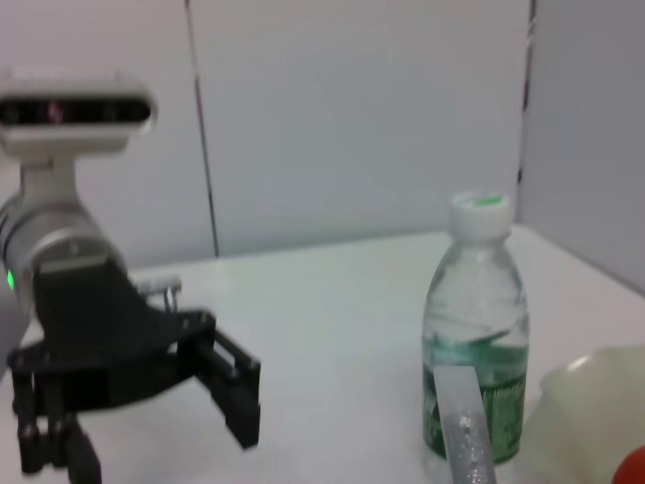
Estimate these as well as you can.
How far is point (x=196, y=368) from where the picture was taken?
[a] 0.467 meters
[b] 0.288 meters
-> b
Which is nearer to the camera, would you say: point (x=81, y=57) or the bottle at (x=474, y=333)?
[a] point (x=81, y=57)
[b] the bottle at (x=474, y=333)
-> b
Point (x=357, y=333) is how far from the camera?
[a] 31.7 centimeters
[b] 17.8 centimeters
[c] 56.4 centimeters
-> c
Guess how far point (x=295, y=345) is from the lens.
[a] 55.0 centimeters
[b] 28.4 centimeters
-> a
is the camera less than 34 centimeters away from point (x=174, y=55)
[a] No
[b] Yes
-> a
